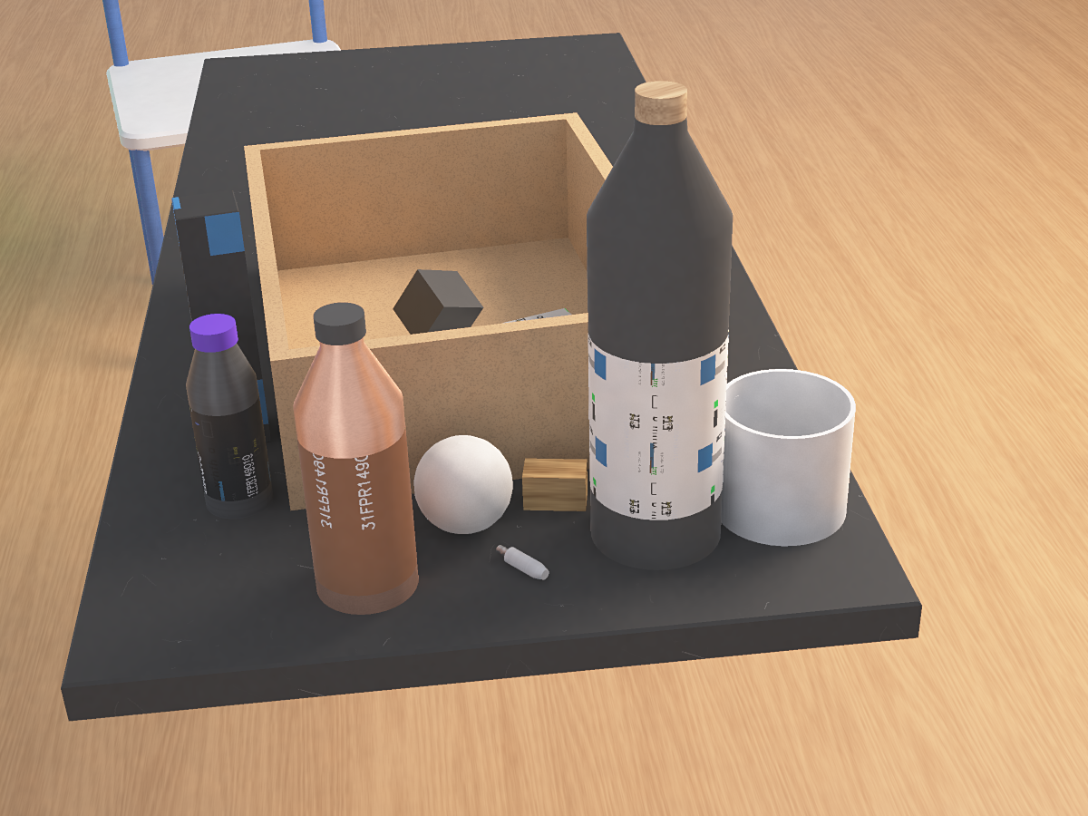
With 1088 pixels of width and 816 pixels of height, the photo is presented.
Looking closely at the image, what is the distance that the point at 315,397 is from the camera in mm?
911

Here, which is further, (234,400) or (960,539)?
(960,539)

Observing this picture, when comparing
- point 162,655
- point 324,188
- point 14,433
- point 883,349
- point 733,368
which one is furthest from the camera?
point 883,349

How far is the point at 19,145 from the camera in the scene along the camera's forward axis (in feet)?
12.621

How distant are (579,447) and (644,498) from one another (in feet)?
0.432

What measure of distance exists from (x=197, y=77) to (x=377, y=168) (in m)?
1.590

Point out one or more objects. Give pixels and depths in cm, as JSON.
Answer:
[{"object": "mug", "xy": [786, 470], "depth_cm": 99.8}]

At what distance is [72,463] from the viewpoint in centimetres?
257.2

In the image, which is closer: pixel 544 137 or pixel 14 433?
pixel 544 137

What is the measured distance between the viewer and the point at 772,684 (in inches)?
80.92

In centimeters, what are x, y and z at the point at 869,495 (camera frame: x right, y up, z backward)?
(51.2, -13.8, -242.8)

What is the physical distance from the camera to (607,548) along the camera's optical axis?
102.0cm

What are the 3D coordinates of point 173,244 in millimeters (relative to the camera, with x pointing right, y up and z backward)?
(-353, 156, -1470)

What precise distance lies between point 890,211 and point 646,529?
2515 mm

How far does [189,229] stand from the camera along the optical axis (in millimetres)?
1059

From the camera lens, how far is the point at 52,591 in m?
2.272

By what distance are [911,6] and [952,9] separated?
4.72 inches

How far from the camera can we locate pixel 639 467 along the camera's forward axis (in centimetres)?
97.1
